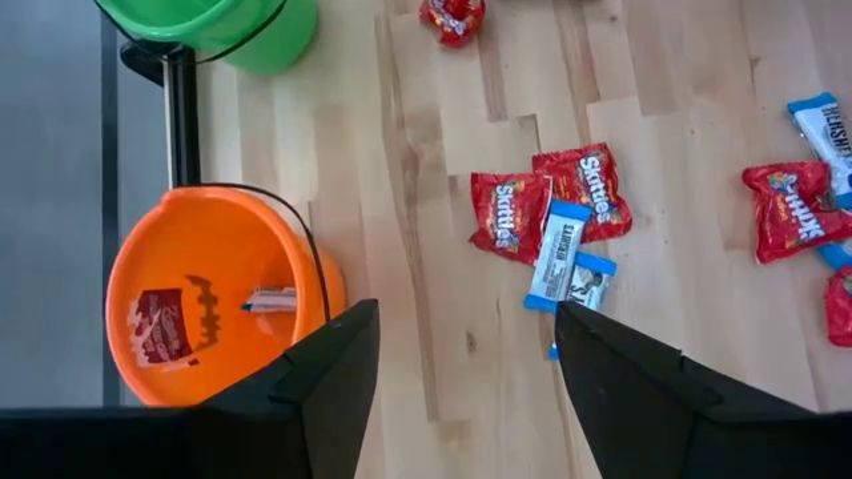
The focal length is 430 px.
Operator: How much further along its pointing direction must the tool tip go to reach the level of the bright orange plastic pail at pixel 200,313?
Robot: Something like 0.245 m.
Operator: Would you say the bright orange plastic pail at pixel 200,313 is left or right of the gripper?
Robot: Left, that's it.
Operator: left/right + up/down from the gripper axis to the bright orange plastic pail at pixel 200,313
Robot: Go 0.218 m left and 0.135 m down.
